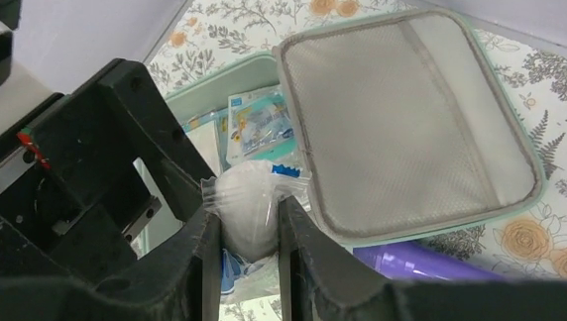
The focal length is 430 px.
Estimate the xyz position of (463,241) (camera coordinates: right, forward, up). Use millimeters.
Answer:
(178, 439, -80)

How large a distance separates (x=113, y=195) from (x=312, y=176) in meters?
0.235

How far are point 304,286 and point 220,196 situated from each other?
6.3 cm

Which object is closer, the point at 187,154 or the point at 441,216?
the point at 187,154

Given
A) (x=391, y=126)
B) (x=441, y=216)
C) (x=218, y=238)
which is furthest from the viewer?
(x=391, y=126)

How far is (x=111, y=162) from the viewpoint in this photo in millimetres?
203

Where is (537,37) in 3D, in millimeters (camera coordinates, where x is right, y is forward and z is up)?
(269, 468, 131)

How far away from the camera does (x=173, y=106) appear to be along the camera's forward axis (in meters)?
0.571

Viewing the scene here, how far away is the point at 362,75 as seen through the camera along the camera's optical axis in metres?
0.470

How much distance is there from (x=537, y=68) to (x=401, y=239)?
0.236 metres

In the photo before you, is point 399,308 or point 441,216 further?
point 441,216

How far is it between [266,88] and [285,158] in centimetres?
11.4

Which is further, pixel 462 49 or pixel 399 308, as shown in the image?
pixel 462 49

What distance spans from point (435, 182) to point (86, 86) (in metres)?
0.334

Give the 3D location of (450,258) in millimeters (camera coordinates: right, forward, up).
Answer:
(154, 410, -90)

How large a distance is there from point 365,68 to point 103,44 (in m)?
0.503

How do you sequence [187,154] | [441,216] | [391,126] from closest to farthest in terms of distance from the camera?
[187,154], [441,216], [391,126]

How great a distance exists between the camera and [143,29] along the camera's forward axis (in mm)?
782

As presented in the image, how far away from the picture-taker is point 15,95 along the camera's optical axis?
6.74 inches

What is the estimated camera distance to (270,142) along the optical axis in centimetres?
51.3

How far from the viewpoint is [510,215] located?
405mm

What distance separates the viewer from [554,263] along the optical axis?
403 millimetres

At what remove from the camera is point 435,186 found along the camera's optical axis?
418 millimetres
